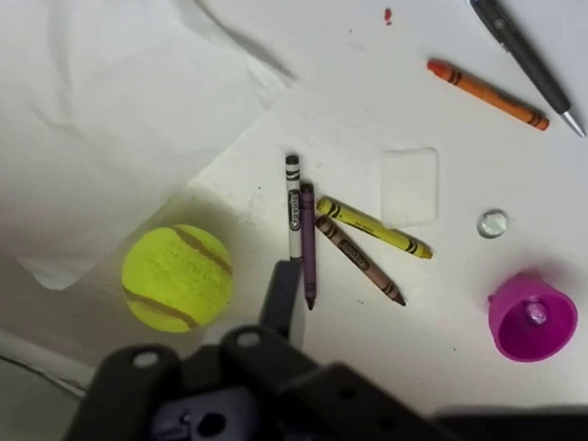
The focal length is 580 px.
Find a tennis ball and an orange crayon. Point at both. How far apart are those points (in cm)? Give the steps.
Tennis ball: pixel (177, 279), depth: about 30.9 cm
Orange crayon: pixel (490, 95), depth: about 34.5 cm
Difference across the image: about 20.5 cm
Depth difference = 34.5 - 30.9 = 3.6 cm
Distance = sqrt(difference across the image^2 + depth difference^2) = sqrt(20.5^2 + 3.6^2) = 20.8 cm
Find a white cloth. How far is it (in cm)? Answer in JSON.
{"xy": [39, 72], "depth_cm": 31.5}
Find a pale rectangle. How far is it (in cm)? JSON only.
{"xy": [410, 187], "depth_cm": 36.9}
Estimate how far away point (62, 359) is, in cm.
39.4
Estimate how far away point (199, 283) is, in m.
0.31
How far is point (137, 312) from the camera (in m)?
0.32
